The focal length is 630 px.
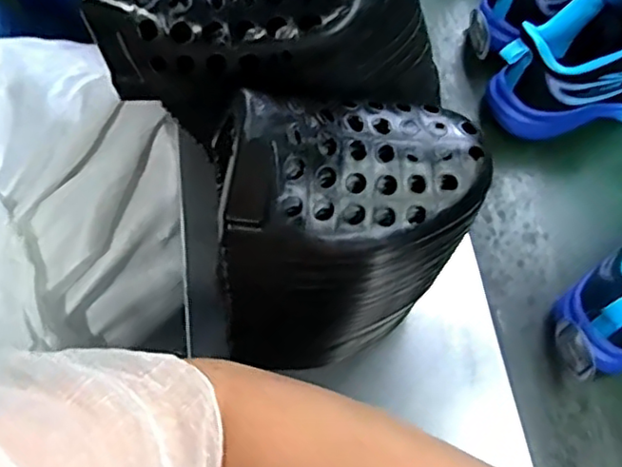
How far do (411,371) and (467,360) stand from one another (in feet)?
0.145

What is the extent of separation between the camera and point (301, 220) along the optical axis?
311 millimetres

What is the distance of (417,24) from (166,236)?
14.92 inches

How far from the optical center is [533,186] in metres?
0.583

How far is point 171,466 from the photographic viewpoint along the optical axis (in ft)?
0.775

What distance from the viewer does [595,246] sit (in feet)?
1.813

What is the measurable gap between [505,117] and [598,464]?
1.006ft

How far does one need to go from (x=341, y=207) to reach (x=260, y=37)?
0.300 ft

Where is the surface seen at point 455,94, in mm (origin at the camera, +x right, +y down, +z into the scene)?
(144, -138, 620)

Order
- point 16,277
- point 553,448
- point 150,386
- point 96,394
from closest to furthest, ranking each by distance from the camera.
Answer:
point 96,394, point 150,386, point 553,448, point 16,277

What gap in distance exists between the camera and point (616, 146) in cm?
60.8

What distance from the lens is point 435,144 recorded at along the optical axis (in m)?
0.327

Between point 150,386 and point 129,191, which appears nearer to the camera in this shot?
point 150,386

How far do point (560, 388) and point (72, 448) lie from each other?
1.317ft

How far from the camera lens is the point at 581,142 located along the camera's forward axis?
0.613m

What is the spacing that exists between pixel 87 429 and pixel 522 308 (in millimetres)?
404

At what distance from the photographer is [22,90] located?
65.5 cm

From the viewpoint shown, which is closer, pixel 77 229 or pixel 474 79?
pixel 77 229

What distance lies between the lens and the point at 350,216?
317 mm

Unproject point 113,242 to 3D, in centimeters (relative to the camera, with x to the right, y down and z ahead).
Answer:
(-18.8, 0.8, 61.0)

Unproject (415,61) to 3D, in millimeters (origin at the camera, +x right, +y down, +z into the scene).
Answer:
(60, -99, 358)

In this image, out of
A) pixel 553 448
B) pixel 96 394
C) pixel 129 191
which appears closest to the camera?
pixel 96 394

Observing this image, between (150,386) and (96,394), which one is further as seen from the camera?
(150,386)
